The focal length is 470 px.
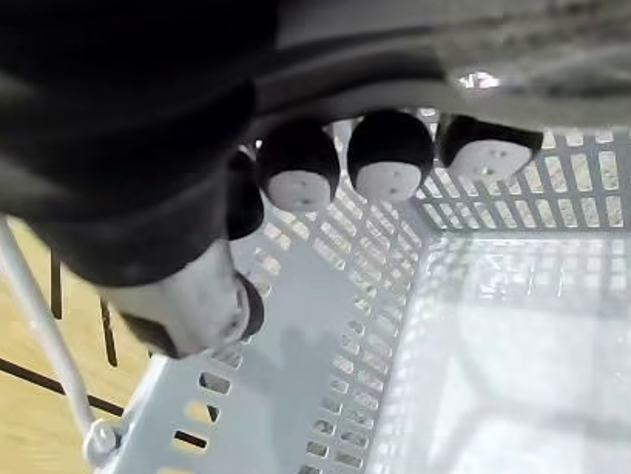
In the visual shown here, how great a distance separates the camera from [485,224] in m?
0.349

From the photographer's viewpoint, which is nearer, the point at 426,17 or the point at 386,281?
the point at 426,17

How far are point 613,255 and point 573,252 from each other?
0.022 m

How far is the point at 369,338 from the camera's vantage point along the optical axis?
31.6 centimetres

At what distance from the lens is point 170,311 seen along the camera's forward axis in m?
0.088

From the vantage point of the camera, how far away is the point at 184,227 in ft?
0.235

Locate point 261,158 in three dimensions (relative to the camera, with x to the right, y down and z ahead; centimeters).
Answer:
(-1.2, -1.8, 10.3)

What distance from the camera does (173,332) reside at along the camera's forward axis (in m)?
0.095

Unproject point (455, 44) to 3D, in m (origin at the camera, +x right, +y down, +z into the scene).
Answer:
(0.020, -0.028, 0.068)

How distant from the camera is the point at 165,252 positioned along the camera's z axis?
0.073 m

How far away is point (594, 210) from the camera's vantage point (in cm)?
30.4

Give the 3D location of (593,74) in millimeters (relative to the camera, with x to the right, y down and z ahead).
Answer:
(39, -23, 68)

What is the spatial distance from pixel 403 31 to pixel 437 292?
0.303 metres

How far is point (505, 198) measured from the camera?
0.322 metres

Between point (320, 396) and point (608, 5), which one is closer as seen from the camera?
point (608, 5)

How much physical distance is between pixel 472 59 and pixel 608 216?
28.4cm

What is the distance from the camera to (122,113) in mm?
53

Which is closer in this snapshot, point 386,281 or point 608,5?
point 608,5

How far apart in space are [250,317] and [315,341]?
142 millimetres

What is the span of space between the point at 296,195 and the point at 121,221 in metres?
0.049

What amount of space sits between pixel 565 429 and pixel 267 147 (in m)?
0.267
